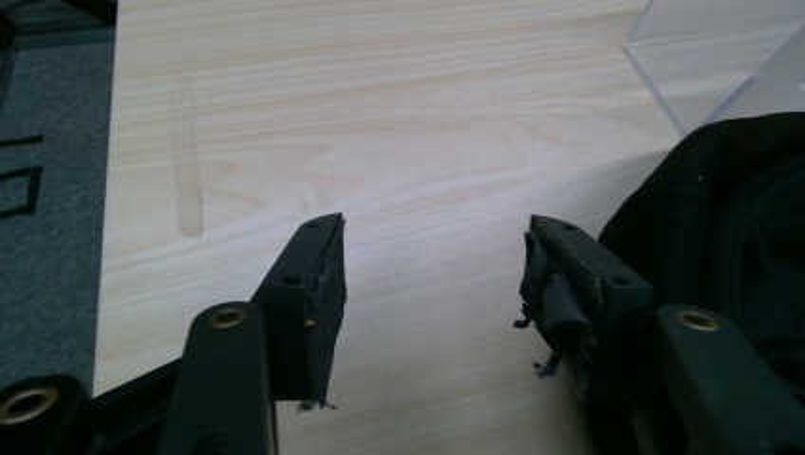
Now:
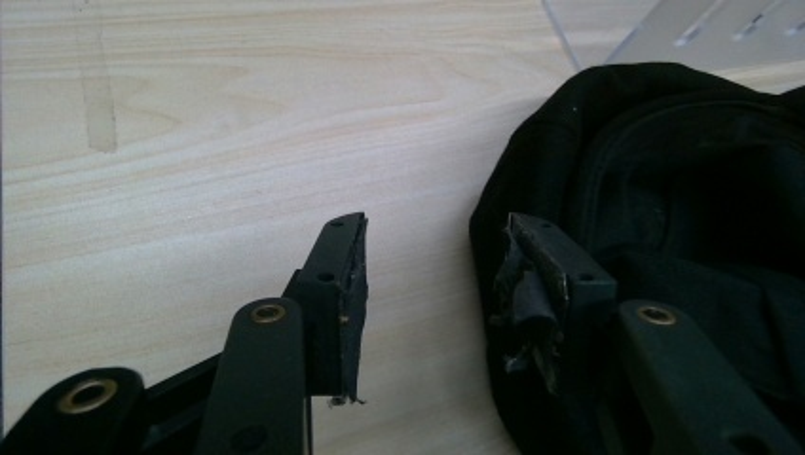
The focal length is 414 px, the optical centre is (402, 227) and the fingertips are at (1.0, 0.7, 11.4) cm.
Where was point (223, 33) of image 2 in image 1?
[303, 113]
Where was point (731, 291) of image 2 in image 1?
out of view
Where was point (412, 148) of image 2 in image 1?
[499, 221]
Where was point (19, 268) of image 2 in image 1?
[111, 359]
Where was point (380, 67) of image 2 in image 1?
[459, 135]
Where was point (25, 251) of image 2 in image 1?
[117, 340]
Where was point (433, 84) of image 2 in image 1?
[516, 150]
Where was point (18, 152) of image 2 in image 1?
[116, 240]
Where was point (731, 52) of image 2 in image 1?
out of view
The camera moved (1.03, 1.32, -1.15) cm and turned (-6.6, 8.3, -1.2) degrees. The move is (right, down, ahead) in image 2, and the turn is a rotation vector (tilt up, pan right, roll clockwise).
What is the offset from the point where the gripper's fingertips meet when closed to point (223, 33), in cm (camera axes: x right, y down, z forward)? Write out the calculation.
Match in image 1: (303, 113)
Lens distortion: small, but the point shifts too little to triangulate reliably
Depth ≈ 18.6 cm
Right of the camera ≈ -8.2 cm
Down from the camera ≈ -8.9 cm
From the fingertips = (right, down, depth) - fingertips = (-8.2, -8.9, 18.6) - (1.0, 0.7, 11.4) = (-9.2, -9.6, 7.2) cm
Between the fingers? no
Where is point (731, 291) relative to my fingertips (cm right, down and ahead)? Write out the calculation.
Match in image 1: out of view, so can't triangulate
Depth ≈ 11.2 cm
Right of the camera = (x - centre x) × depth / focal length = (731 - 402) × 11.2 / 414 = 8.9 cm
Down from the camera = (y - centre y) × depth / focal length = (291 - 227) × 11.2 / 414 = 1.7 cm
From the fingertips = (right, down, depth) - fingertips = (8.9, 1.7, 11.2) - (1.0, 0.7, 11.4) = (7.9, 1.0, -0.2) cm
Between the fingers? no
